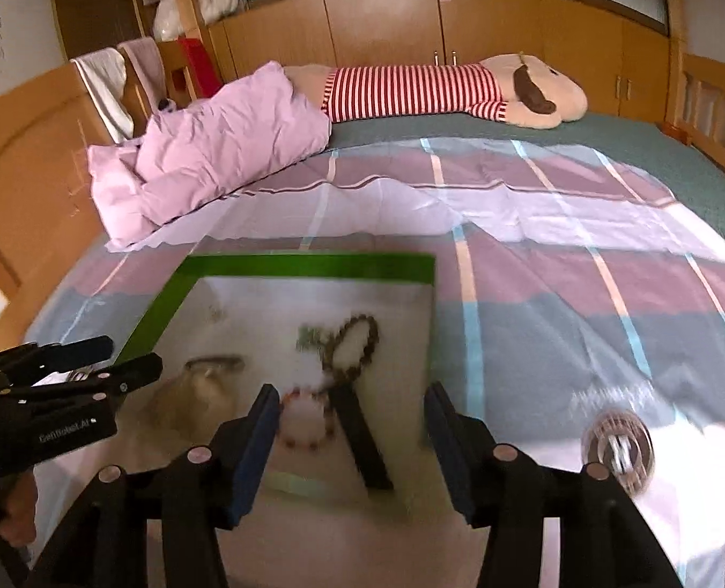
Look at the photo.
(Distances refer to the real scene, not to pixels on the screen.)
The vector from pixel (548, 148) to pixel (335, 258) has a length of 0.59 metres.
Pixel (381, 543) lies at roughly 0.18 metres from the camera.
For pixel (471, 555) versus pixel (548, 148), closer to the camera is pixel (471, 555).
